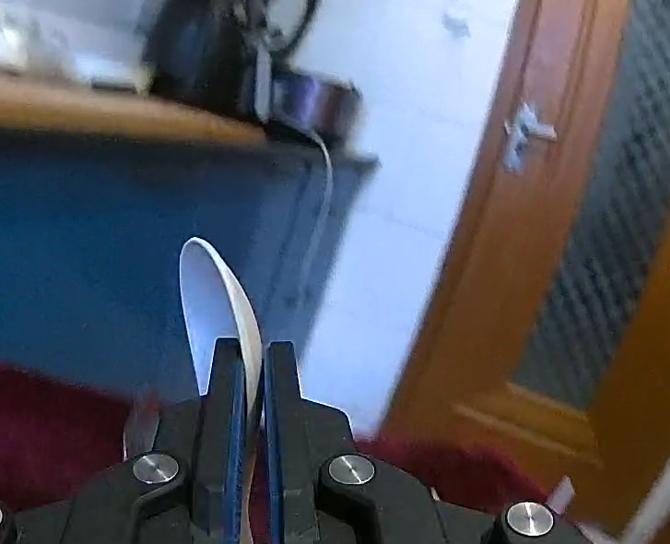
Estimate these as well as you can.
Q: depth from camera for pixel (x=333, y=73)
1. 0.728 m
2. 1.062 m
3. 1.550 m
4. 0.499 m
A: 3
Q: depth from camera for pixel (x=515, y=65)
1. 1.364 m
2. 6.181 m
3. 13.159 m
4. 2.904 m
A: 1
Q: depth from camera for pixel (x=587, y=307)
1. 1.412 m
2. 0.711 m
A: 1
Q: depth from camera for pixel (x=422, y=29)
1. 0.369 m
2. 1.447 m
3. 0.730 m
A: 2
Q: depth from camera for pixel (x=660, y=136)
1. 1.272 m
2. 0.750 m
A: 1
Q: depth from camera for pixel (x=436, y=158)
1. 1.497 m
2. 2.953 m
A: 1
